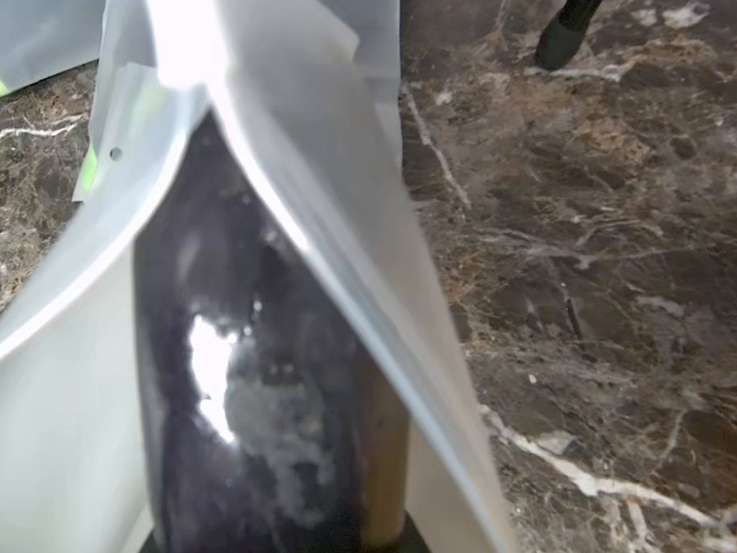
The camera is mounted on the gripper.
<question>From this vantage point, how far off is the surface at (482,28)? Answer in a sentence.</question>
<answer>The depth is 0.279 meters.</answer>
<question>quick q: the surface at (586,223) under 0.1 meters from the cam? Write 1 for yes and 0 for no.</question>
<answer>0</answer>
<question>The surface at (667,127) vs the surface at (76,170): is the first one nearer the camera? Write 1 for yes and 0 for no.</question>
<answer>1</answer>
